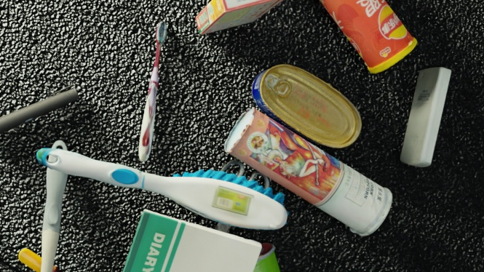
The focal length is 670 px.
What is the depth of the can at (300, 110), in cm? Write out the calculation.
Opposite edges: (257, 74), (359, 135)
Actual size parallel to the image plane ≈ 15.6 cm
Size in the image = √((359 − 257)² + (135 − 74)²) = 119 px
Depth = focal length × actual size ÷ size in the image = 670 × 15.6 ÷ 119 = 87.8 cm
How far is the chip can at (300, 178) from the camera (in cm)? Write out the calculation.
Opposite edges: (234, 126), (385, 218)
Actual size parallel to the image plane ≈ 23.0 cm
Size in the image = √((385 − 234)² + (218 − 126)²) = 177 px
Depth = focal length × actual size ÷ size in the image = 670 × 23.0 ÷ 177 = 87.1 cm
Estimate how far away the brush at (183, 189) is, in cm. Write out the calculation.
Opposite edges: (37, 151), (287, 212)
Actual size parallel to the image plane ≈ 31.9 cm
Size in the image = √((287 − 37)² + (212 − 151)²) = 257 px
Depth = focal length × actual size ÷ size in the image = 670 × 31.9 ÷ 257 = 83.2 cm
